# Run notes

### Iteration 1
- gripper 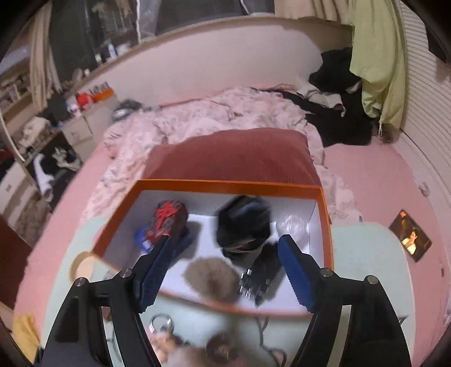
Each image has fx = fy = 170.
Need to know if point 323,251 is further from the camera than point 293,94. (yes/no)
no
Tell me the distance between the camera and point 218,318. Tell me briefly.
Somewhere near 14.6 cm.
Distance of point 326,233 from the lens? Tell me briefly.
Approximately 13.3 cm.

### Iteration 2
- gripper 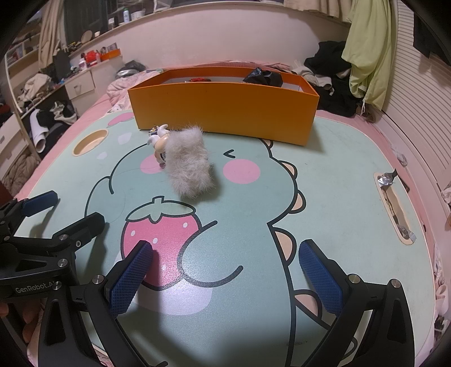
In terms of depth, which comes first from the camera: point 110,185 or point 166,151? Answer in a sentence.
Pretty sure it's point 166,151.
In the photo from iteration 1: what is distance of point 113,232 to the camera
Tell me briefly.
Estimated at 18.1 cm.
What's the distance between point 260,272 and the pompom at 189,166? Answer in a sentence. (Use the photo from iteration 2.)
It's about 9.0 cm.
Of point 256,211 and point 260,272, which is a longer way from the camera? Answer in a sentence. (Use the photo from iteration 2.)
Point 256,211 lies farther out.
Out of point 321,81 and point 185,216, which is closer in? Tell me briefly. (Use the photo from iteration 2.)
Going with point 185,216.
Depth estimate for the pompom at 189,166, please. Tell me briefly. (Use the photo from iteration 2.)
Depth: 12.7 cm.
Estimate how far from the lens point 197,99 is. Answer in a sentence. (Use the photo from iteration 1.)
Its depth is about 103.7 cm.
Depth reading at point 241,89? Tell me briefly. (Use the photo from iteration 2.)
Looks like 15.5 cm.
